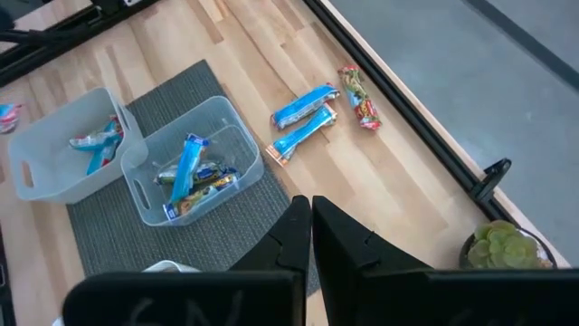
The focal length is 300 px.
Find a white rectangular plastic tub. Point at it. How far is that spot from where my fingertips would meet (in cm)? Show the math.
Where the fingertips would meet: pixel (316, 211), depth ≈ 10.9 cm
White rectangular plastic tub: pixel (39, 148), depth ≈ 53.6 cm
Forward = object depth − fingertip depth = 53.6 − 10.9 = 42.7 cm
Right of the fingertips ≈ -46.6 cm
Down from the fingertips ≈ -4.1 cm
Total distance = √(forward² + right² + down²) = √(42.7² + (-46.6)² + (-4.1)²) = 63.3 cm
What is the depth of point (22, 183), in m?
0.482
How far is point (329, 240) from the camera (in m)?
0.080
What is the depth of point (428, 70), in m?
1.468
